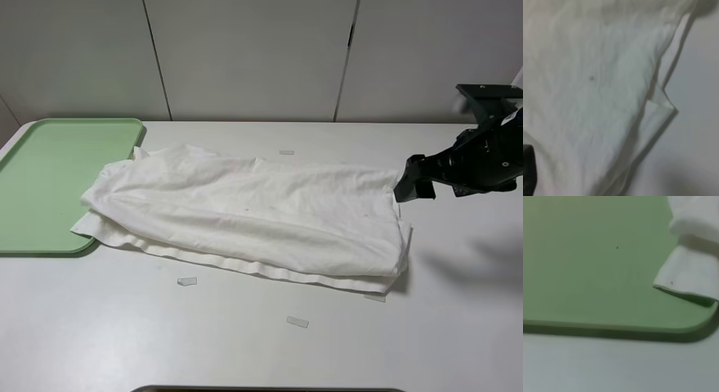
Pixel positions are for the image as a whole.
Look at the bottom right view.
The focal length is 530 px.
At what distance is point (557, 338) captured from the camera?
397mm

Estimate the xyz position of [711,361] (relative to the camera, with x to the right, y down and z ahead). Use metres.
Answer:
(0.065, 0.049, 0.380)

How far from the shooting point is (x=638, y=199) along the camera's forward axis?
0.480 m

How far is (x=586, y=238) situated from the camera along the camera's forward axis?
1.481ft

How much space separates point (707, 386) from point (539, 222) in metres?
0.204

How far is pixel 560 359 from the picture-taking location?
1.268 ft

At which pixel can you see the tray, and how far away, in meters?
[533,229], 0.459 meters

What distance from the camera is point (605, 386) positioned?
0.372 m

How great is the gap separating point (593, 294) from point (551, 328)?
43 mm

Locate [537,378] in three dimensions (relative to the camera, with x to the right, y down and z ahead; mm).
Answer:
(-59, 60, 378)

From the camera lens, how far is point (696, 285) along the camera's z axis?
1.353ft

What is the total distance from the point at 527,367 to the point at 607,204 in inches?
6.68

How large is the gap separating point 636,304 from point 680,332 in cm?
4.1

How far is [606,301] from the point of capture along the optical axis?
16.21 inches

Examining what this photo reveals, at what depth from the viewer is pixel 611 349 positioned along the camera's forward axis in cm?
38.9
